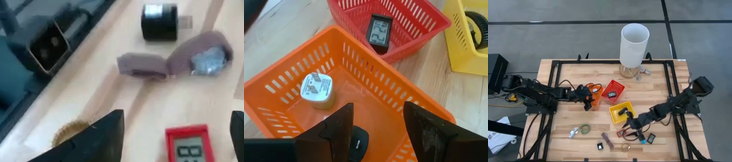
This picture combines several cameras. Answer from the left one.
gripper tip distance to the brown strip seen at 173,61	5.3 inches
